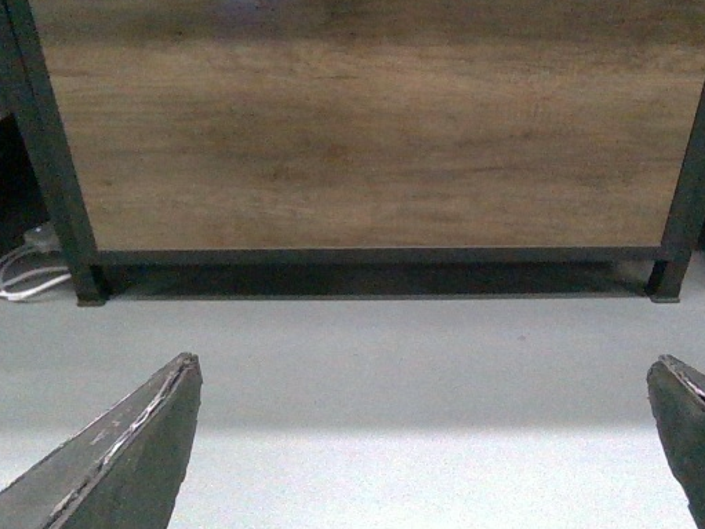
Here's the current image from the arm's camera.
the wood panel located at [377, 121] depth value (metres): 0.79
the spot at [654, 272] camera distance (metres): 0.95
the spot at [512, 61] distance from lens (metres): 0.74
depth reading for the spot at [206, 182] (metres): 0.86
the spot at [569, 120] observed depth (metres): 0.78
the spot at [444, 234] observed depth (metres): 0.89
